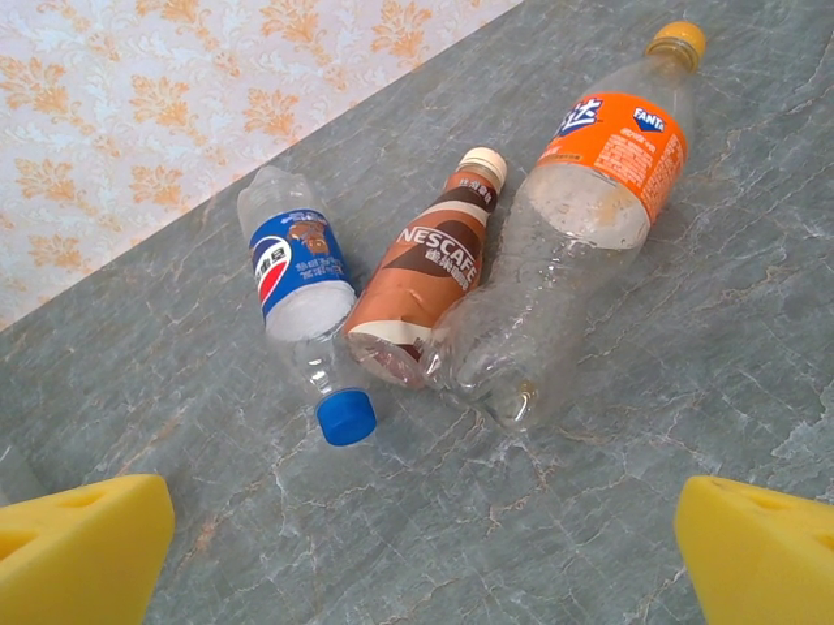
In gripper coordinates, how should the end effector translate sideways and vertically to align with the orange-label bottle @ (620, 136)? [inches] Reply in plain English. In the gripper frame, pointing the fingers straight at the orange-label bottle @ (620, 136) calls for a shift of 3.8 in right and 1.6 in up.
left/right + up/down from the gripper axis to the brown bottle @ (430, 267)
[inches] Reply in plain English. In the gripper frame, pointing the fingers straight at the brown bottle @ (430, 267) calls for a shift of 0.2 in right and 1.1 in down.
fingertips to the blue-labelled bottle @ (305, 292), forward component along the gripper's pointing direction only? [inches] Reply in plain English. The approach depth from the fingertips to the blue-labelled bottle @ (305, 292) is about 8.6 in.
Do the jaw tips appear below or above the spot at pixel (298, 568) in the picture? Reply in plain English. The jaw tips appear above the spot at pixel (298, 568) in the picture.
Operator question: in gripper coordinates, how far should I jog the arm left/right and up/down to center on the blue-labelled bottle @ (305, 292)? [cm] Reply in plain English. To center the blue-labelled bottle @ (305, 292) on the tool axis, the gripper moves 7.2 cm left and 5.6 cm down.
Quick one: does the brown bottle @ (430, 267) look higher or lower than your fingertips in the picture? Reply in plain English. In the picture, the brown bottle @ (430, 267) appears higher than the fingertips.
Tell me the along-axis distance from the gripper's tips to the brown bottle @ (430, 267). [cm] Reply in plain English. The forward offset of the brown bottle @ (430, 267) from the gripper's fingertips along the gripper's axis is 18.9 cm.
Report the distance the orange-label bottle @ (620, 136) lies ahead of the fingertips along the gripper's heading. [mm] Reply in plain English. The orange-label bottle @ (620, 136) lies ahead of the gripper tips, along the gripper axis, by 190 mm.
